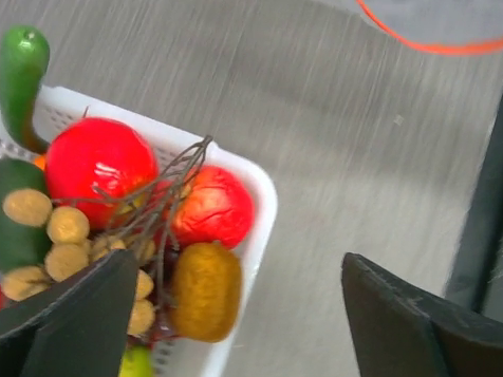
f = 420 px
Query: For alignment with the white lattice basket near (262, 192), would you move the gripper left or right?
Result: Right, no doubt.
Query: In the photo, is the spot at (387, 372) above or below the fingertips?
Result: In the photo, the spot at (387, 372) is below the fingertips.
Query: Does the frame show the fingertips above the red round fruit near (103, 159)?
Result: No.
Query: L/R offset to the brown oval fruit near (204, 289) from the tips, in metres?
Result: Just about 0.023 m to the left.
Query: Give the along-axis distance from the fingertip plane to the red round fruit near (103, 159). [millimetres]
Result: 122 mm or so.
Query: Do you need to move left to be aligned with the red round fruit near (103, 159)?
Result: Yes
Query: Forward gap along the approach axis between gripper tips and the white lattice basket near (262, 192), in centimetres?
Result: The white lattice basket near (262, 192): 13.2 cm.
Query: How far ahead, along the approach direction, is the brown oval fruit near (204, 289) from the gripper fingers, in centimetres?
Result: Approx. 4.6 cm.
